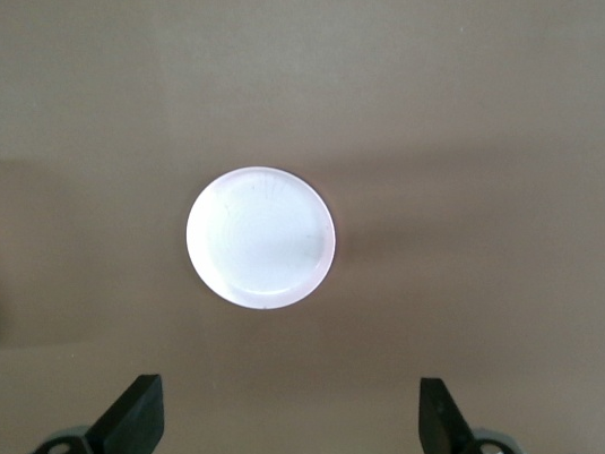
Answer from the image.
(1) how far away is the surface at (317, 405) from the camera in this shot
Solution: Depth: 25.0 inches.
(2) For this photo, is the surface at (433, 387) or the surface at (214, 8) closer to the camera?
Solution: The surface at (433, 387) is nearer the lens.
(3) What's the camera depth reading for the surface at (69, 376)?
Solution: Around 25.2 inches.
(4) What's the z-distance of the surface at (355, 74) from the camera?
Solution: The surface at (355, 74) sits about 20.0 inches away.
